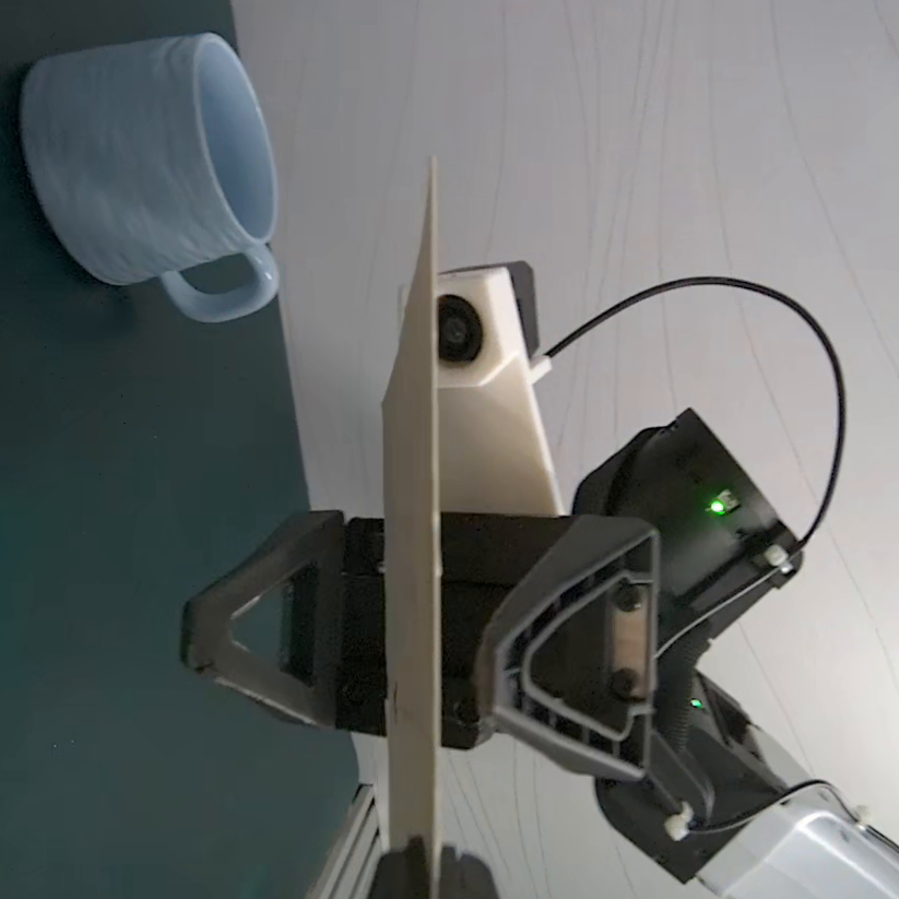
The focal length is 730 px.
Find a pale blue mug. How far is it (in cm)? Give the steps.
Location: (149, 167)
Endpoints: (132, 43), (169, 298)
Size in the image = sqrt((169 - 132)^2 + (298 - 43)^2) = 258 px
True size ≈ 12.0 cm
Depth = focal length * true size / size in the image = 730 * 12.0 / 258 = 34.0 cm
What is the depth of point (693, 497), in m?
0.282
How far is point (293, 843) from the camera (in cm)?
51.7
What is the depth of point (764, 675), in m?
0.630
